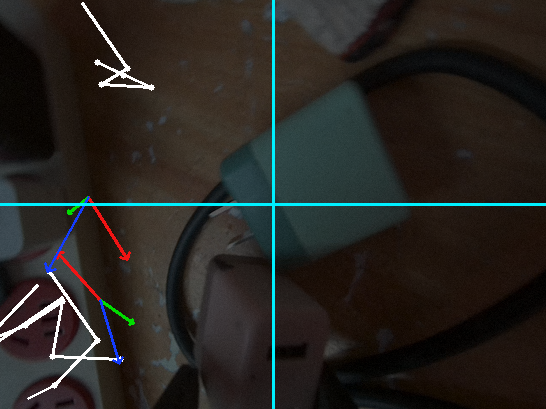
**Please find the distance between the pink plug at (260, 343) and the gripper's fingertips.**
2.9 cm

